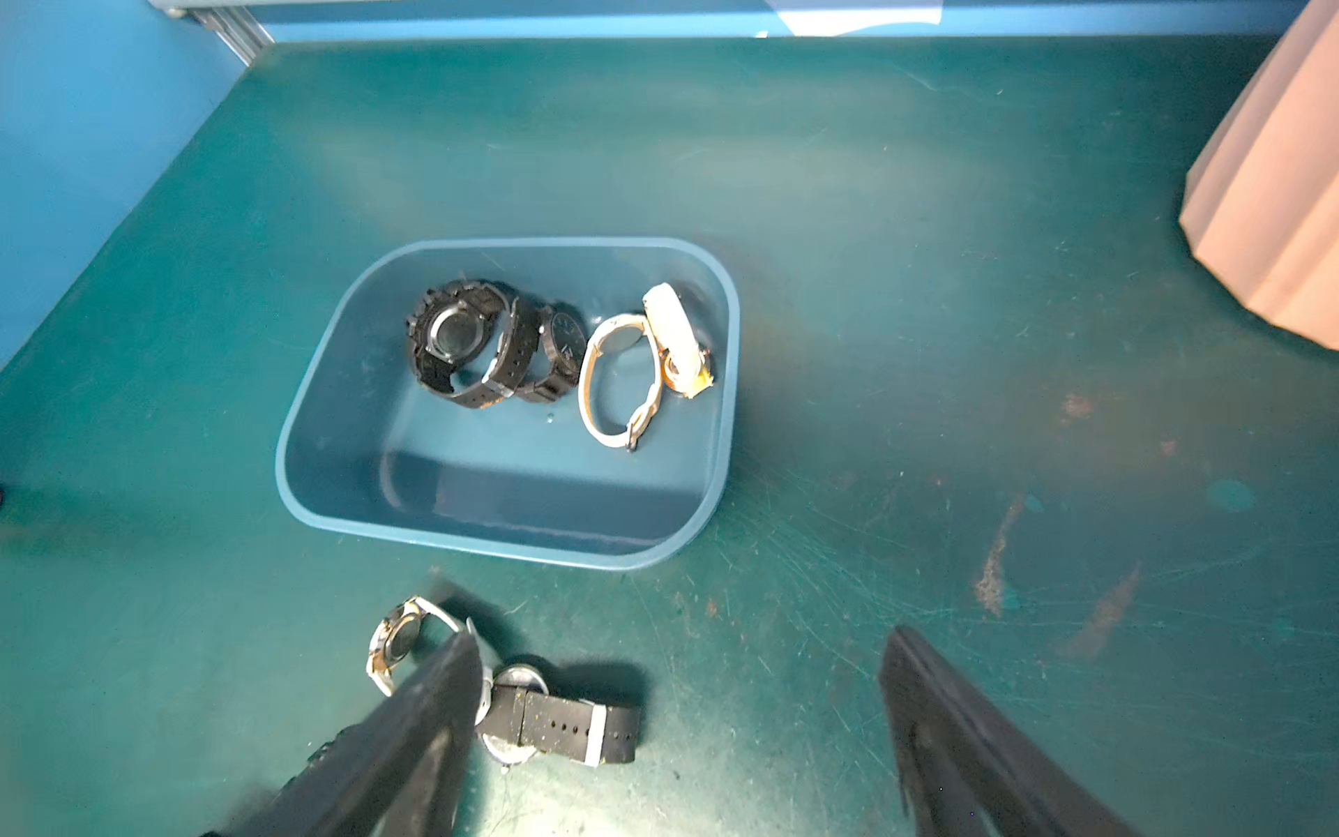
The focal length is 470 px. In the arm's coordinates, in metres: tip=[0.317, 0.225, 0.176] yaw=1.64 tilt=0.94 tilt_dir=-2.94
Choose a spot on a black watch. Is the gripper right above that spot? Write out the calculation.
Black watch: pixel (454, 337)
Where the gripper would land: (723, 663)
Error right in the image ≈ -0.164 m
Error up in the image ≈ 0.174 m
Image right, in the arm's axes = (cos(yaw), sin(yaw)) = (cos(1.64), sin(1.64)) = (-0.069, 0.998)
Image up, in the arm's axes = (-sin(yaw), cos(yaw)) = (-0.998, -0.069)
Move = error right × image right + error up × image up = -0.164 × (-0.069, 0.998) + 0.174 × (-0.998, -0.069) = (-0.162, -0.176) m
Goal = tip + move = (0.317, 0.225) + (-0.162, -0.176) = (0.155, 0.049) m
Distance to move = √((-0.162)² + (-0.176)²) = 0.239 m
Lined up (within 0.02 m)? 0.239 ≥ 0.02, so no
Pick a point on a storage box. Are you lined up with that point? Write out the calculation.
Storage box: pixel (522, 499)
Where the gripper would land: (723, 663)
Error right in the image ≈ -0.120 m
Error up in the image ≈ 0.081 m
Image right, in the arm's axes = (cos(yaw), sin(yaw)) = (cos(1.64), sin(1.64)) = (-0.069, 0.998)
Image up, in the arm's axes = (-sin(yaw), cos(yaw)) = (-0.998, -0.069)
Move = error right × image right + error up × image up = -0.120 × (-0.069, 0.998) + 0.081 × (-0.998, -0.069) = (-0.073, -0.125) m
Goal = tip + move = (0.317, 0.225) + (-0.073, -0.125) = (0.244, 0.100) m
Distance to move = √((-0.073)² + (-0.125)²) = 0.145 m
Lined up (within 0.02 m)? 0.145 ≥ 0.02, so no
